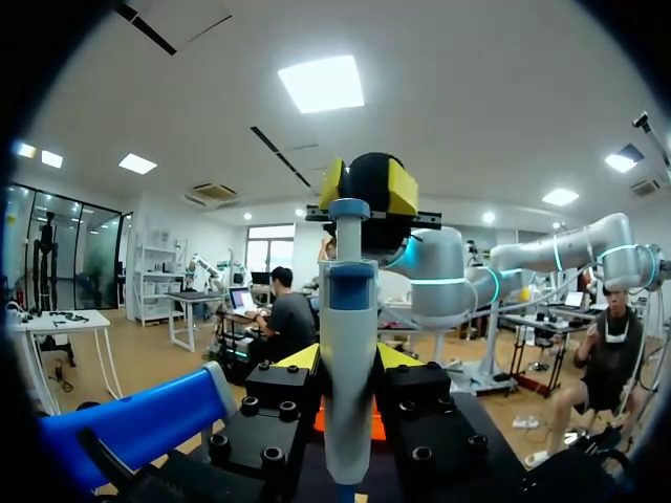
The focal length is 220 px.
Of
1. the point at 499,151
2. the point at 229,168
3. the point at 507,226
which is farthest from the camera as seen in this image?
the point at 507,226

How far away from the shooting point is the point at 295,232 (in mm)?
5719

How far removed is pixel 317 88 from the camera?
1355 mm

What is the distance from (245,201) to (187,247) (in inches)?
66.65

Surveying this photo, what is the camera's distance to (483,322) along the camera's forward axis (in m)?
3.85

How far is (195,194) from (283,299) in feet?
11.31

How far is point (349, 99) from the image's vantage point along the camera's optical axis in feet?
4.89

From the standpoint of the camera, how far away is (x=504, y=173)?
2417 mm

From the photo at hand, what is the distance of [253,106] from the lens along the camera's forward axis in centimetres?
155.4

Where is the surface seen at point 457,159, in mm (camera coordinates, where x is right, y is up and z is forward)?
(1435, 1327, 2402)

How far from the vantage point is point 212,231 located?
5.01 m

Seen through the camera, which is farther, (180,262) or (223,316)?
(180,262)

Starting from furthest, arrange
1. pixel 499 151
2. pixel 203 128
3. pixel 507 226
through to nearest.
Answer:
pixel 507 226
pixel 499 151
pixel 203 128

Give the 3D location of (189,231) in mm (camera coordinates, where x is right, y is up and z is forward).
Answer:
(-3630, 723, 4174)

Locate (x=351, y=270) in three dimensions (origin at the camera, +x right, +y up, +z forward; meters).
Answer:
(0.002, -0.004, 0.094)

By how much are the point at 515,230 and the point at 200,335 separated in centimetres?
773.7

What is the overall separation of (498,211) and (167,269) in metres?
6.96

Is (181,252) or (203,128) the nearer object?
(203,128)

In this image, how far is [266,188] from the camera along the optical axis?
3611 millimetres

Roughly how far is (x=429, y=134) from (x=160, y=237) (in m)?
4.77

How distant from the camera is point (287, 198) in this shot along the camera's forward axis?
4088mm

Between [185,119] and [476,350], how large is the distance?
505.0 centimetres

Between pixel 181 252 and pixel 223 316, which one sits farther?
pixel 181 252
